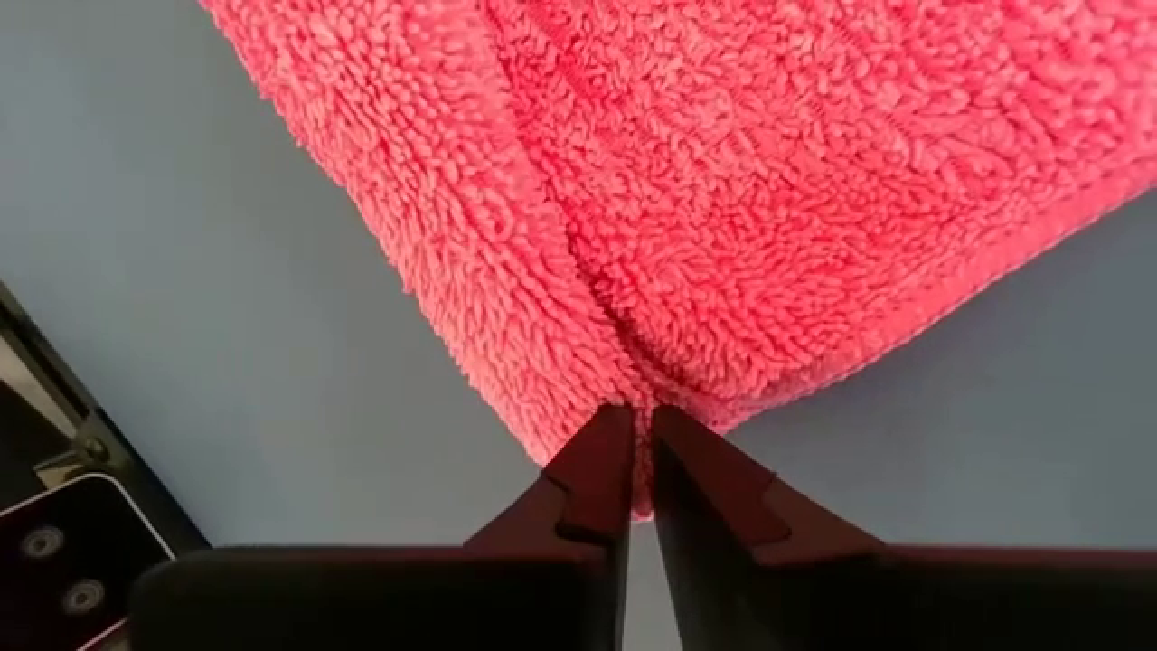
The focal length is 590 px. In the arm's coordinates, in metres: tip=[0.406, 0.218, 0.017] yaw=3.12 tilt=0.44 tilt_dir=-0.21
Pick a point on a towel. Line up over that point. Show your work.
Towel: pixel (689, 190)
Where the gripper would land: (651, 409)
Gap right in the image ~ 0.006 m
Gap up in the image ~ 0.043 m
Image right, in the arm's axes = (cos(yaw), sin(yaw)) = (cos(3.12), sin(3.12)) = (-1.000, 0.022)
Image up, in the arm's axes = (-sin(yaw), cos(yaw)) = (-0.022, -1.000)
Move = gap right * image right + gap up * image up = 0.006 * (-1.000, 0.022) + 0.043 * (-0.022, -1.000) = (-0.007, -0.043) m
Target = tip + move = (0.406, 0.218) + (-0.007, -0.043) = (0.399, 0.175) m
Distance to move = sqrt((-0.007)**2 + (-0.043)**2) = 0.044 m
Lined up before the move (within 0.02 m)? 0.044 >= 0.02, so no
